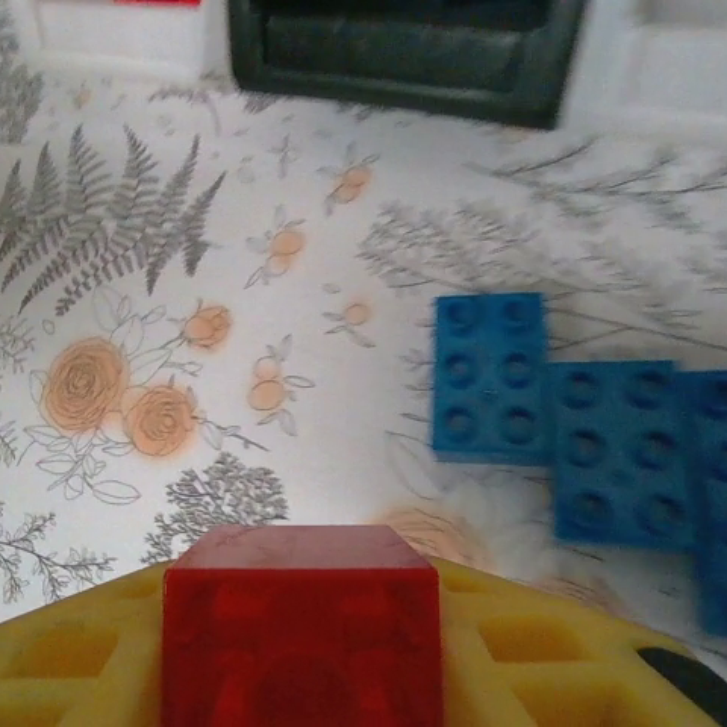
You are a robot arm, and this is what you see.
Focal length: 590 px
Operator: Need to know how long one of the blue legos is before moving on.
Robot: 4.7 centimetres
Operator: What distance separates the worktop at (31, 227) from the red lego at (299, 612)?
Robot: 26.5 centimetres
